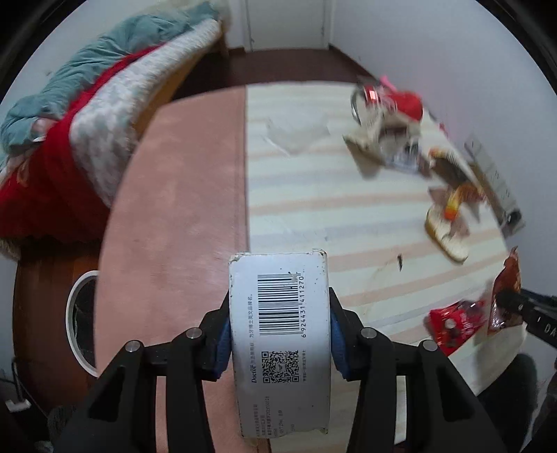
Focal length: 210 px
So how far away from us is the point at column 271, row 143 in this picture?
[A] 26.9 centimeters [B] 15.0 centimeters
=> A
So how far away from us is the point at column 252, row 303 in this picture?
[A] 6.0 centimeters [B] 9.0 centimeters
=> B
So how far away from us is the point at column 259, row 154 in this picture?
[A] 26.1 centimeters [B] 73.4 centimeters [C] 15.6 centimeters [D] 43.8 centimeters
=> A
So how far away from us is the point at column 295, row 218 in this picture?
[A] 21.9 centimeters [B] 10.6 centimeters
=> A
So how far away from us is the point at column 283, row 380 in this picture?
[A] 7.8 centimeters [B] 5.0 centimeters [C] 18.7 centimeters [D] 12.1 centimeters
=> A
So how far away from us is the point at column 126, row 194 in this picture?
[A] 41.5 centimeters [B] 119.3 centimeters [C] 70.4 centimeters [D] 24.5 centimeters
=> D
